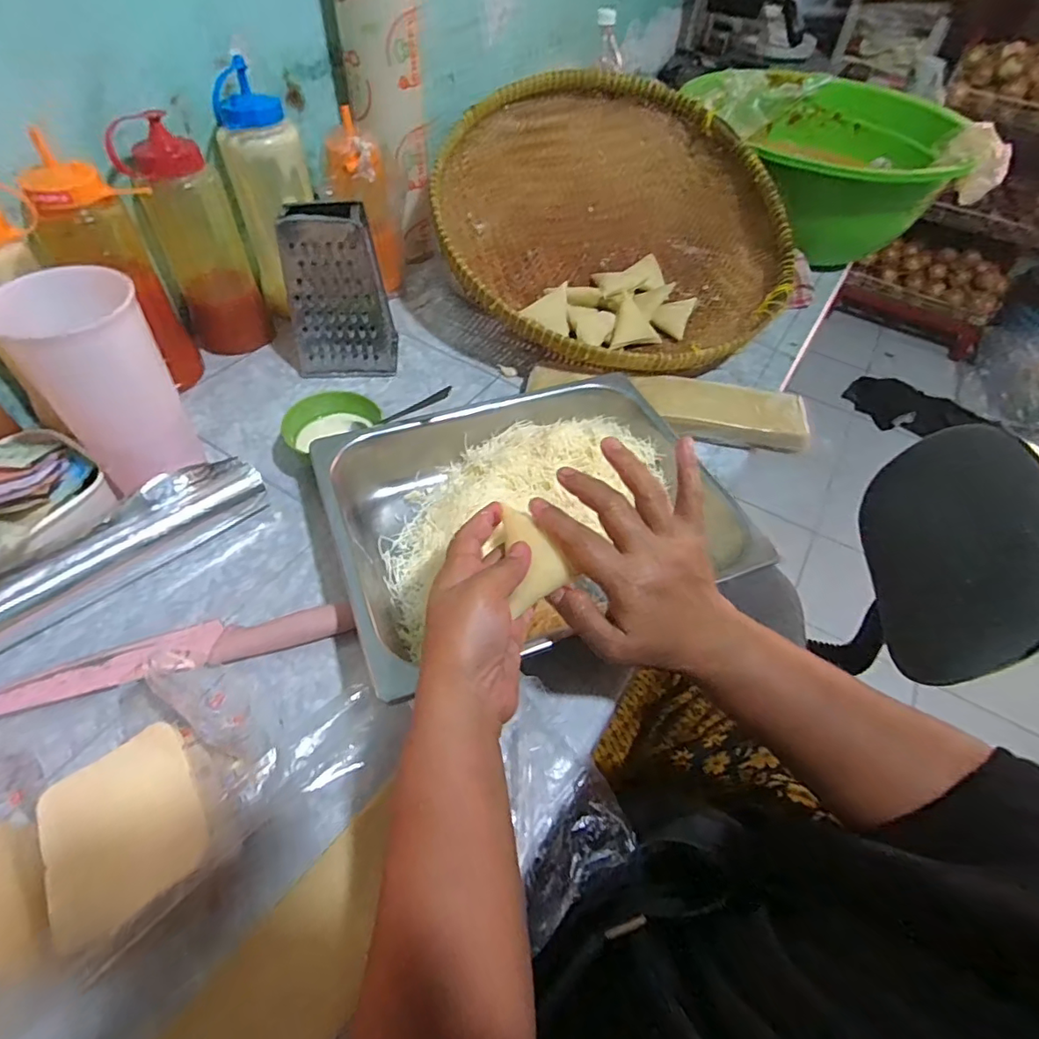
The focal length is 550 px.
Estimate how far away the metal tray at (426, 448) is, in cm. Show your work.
Edges: (372, 687), (769, 542)
True span ~ 36.5 cm
Span in the image = sqrt((769 - 372)**2 + (687 - 542)**2) = 423 px
Depth = focal length * true span / span in the image = 550 * 36.5 / 423 = 47.5 cm
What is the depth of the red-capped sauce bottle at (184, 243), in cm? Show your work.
Edges: (137, 113), (253, 352)
True span ~ 28.4 cm
Span in the image = sqrt((253 - 137)**2 + (352 - 113)**2) = 266 px
Depth = focal length * true span / span in the image = 550 * 28.4 / 266 = 58.7 cm
